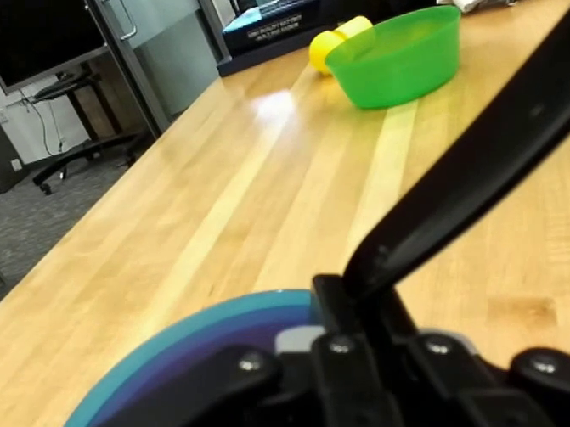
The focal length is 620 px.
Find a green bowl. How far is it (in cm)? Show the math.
Position in the image: (396, 61)
Endpoints: (340, 84), (458, 37)
Size in the image = √((458 - 340)² + (84 - 37)²) = 127 px
Actual size ≈ 10.2 cm
Depth = focal length · actual size / size in the image = 620 · 10.2 / 127 = 49.8 cm
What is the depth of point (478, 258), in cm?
30.9
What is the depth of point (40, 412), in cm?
35.6
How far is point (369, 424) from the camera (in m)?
0.09
